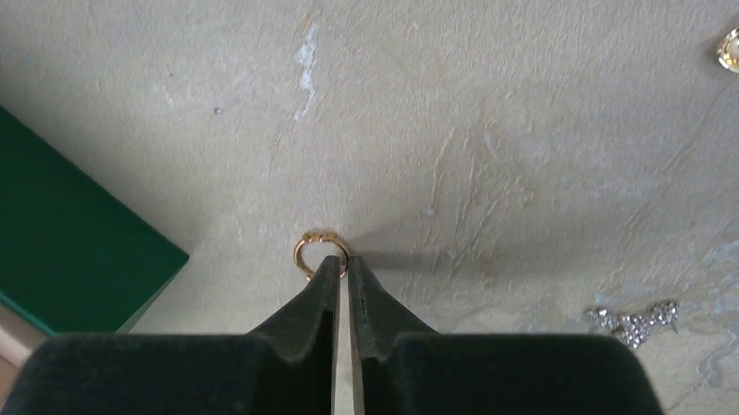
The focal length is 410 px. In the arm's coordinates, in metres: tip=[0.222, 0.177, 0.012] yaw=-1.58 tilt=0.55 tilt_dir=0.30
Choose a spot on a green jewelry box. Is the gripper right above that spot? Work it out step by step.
Green jewelry box: pixel (48, 243)
Where the gripper would land: (346, 257)
Gap right in the picture ≈ -0.089 m
Gap up in the picture ≈ 0.015 m
Picture right, in the arm's axes = (cos(yaw), sin(yaw)) = (cos(-1.58), sin(-1.58)) = (-0.009, -1.000)
Picture up, in the arm's axes = (-sin(yaw), cos(yaw)) = (1.000, -0.009)
Move = gap right × picture right + gap up × picture up = -0.089 × (-0.009, -1.000) + 0.015 × (1.000, -0.009) = (0.016, 0.089) m
Target = tip + move = (0.222, 0.177) + (0.016, 0.089) = (0.238, 0.266) m
Distance to move = √(0.016² + 0.089²) = 0.090 m
Lined up (within 0.02 m)? 0.090 ≥ 0.02, so no
